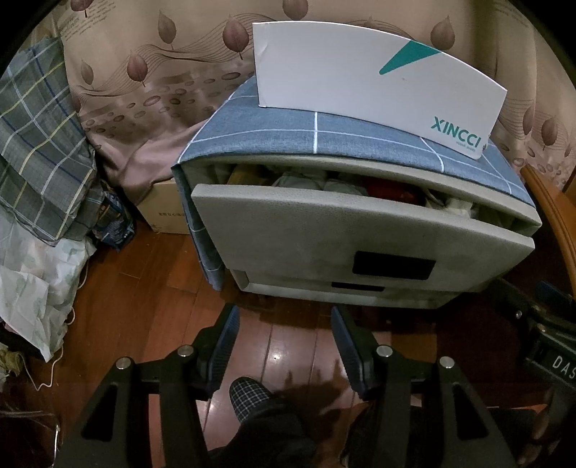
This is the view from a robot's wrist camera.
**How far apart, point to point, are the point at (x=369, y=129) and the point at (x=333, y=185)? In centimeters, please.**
9.9

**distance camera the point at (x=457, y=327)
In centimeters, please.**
39.8

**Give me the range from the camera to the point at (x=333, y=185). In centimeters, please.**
28.4

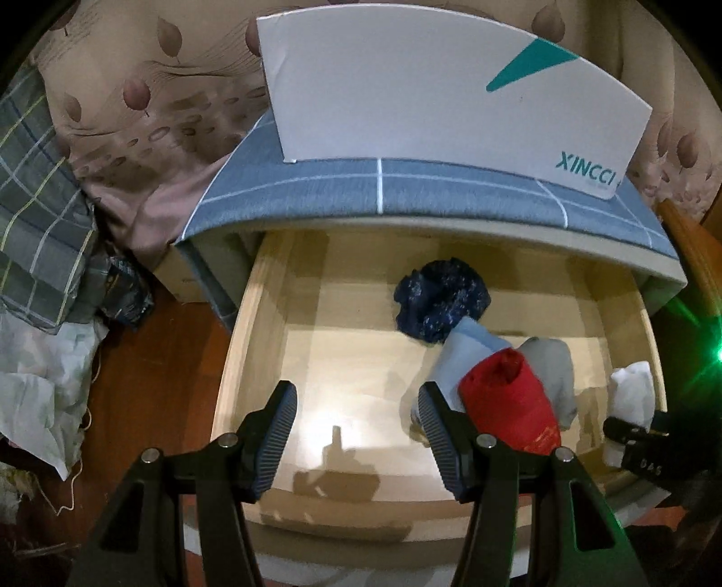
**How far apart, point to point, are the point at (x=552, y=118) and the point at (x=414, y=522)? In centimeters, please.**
27.7

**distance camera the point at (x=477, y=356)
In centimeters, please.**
20.3

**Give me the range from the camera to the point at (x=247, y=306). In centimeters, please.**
20.0

